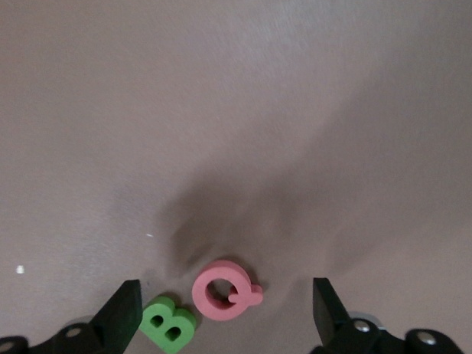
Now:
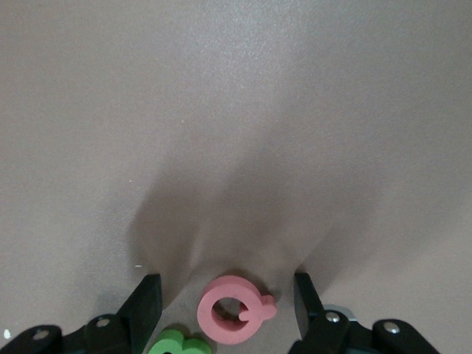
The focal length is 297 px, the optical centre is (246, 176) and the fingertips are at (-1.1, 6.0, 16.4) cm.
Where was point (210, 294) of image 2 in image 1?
[207, 274]
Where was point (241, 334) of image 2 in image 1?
[226, 313]
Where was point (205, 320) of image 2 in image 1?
[198, 296]
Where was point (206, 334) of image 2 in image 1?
[197, 307]
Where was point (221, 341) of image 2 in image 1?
[208, 316]
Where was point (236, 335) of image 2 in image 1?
[222, 313]
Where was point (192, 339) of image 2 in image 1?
[182, 309]
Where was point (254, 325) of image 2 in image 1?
[240, 308]
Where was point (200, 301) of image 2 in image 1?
[196, 278]
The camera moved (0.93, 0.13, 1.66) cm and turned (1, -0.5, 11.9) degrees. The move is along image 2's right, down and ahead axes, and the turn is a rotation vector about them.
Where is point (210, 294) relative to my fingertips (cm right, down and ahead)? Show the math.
Match in image 1: (207, 274)
Lens distortion: small
With the camera's turn undone = (207, 274) rotated by (-1, 0.5, -11.9) degrees = (231, 285)
Disparity in x = 231 − 210 = 21 px
Pixels from centre = 231 − 246 = -15 px
Depth = (focal length × move right − pixels from centre × move ahead) / disparity = (297 × 0.93 − (-15) × 1.66) / 21 = (276.21 − (-24.9)) / 21 = 301.11 / 21 = 14.3 cm
Right of the camera = (x − centre x) × depth / focal length = (210 − 246) × 14.3 / 297 = -1.7 cm
Down from the camera = (y − centre y) × depth / focal length = (294 − 176) × 14.3 / 297 = 5.7 cm
Offset = (right, down, depth) − fingertips = (-1.7, 5.7, 14.3) − (-1.1, 6.0, 16.4) = (-0.6, -0.3, -2.1) cm
Between the fingers? yes
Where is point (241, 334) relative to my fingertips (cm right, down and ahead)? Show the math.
Match in image 1: (226, 313)
Lens distortion: small
With the camera's turn undone = (226, 313) rotated by (-1, 0.5, -11.9) degrees = (258, 320)
Disparity in x = 258 − 241 = 17 px
Pixels from centre = 258 − 246 = 12 px
Depth = (focal length × move right − pixels from centre × move ahead) / disparity = (297 × 0.93 − 12 × 1.66) / 17 = (276.21 − 19.92) / 17 = 256.29 / 17 = 15.1 cm
Right of the camera = (x − centre x) × depth / focal length = (241 − 246) × 15.1 / 297 = -0.3 cm
Down from the camera = (y − centre y) × depth / focal length = (334 − 176) × 15.1 / 297 = 8.0 cm
Offset = (right, down, depth) − fingertips = (-0.3, 8.0, 15.1) − (-1.1, 6.0, 16.4) = (0.8, 2.0, -1.3) cm
Between the fingers? no
